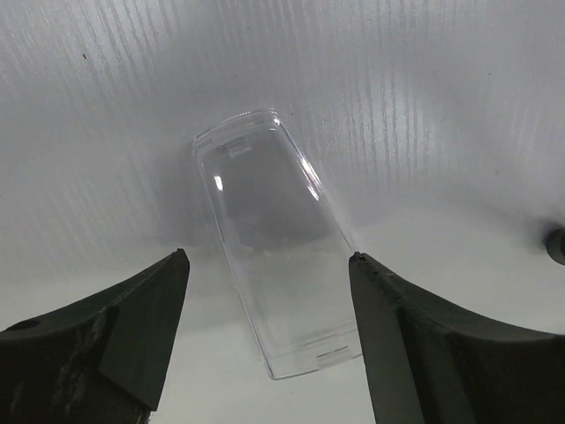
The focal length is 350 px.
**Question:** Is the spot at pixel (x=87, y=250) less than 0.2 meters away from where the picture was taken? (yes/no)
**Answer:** yes

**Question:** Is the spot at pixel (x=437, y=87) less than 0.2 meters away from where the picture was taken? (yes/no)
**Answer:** yes

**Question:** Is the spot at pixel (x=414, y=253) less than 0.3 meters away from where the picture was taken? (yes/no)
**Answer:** yes

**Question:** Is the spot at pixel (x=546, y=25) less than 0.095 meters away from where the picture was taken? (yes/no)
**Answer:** no

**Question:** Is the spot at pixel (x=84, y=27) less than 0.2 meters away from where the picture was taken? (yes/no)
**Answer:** yes

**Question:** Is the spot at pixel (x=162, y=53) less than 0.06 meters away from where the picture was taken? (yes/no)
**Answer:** no

